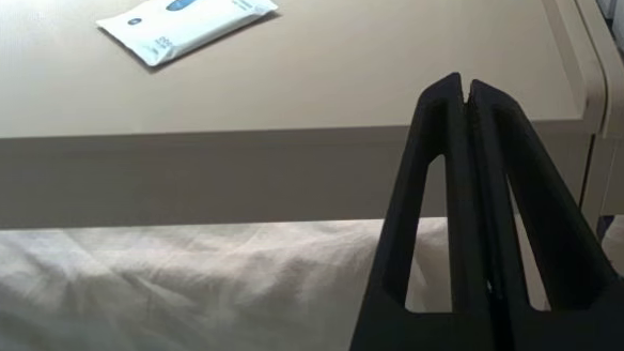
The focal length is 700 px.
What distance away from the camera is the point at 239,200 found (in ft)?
1.781

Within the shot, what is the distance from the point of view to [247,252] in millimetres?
821

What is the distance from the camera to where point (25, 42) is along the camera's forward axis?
0.613 metres

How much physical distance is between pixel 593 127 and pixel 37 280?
0.667m

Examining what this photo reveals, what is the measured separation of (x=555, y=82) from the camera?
0.490m

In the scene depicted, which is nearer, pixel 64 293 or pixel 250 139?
pixel 250 139

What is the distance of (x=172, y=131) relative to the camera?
0.501m

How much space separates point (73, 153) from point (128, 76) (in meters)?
0.076

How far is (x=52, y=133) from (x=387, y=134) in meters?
0.234

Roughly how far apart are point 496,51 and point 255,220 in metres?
0.231

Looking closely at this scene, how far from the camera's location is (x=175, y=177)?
530 millimetres

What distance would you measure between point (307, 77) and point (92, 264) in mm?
446

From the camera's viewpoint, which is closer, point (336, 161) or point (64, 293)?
point (336, 161)

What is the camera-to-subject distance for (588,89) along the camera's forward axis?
1.468 feet

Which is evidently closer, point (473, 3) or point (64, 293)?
point (473, 3)

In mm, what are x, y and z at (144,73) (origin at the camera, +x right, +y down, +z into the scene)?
(-128, -80, 557)

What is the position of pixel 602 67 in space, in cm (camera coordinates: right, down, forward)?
(20.1, -7.5, 46.0)

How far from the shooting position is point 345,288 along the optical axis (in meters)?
0.782

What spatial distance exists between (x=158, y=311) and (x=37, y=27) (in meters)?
0.358

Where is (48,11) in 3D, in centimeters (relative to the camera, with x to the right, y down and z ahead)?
(-23.2, -14.8, 64.8)

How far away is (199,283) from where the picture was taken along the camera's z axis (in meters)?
0.821
